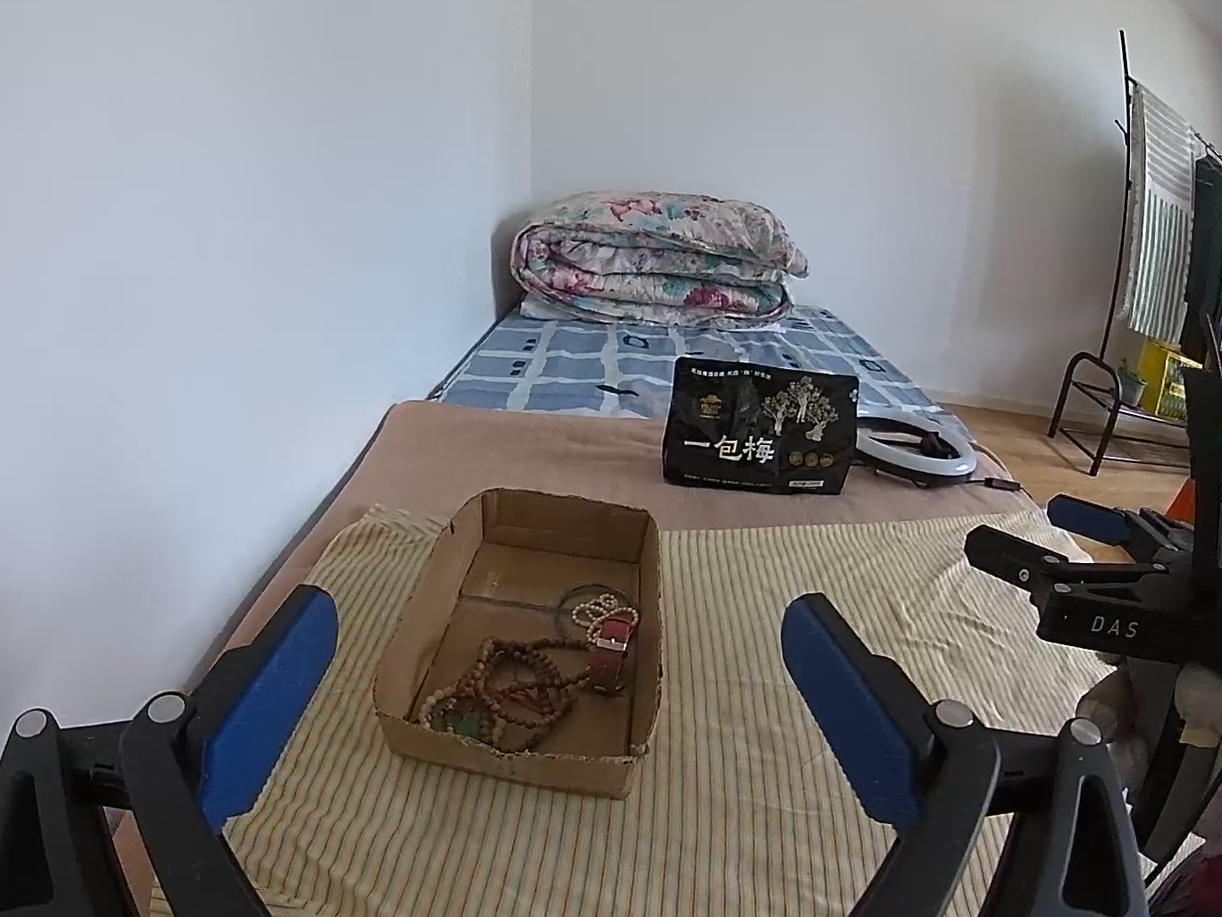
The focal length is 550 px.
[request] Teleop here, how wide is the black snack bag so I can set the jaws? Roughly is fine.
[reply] Roughly 6 in.
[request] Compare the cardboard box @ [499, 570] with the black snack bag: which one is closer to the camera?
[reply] The cardboard box.
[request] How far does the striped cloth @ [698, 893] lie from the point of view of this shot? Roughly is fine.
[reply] Roughly 9 in.
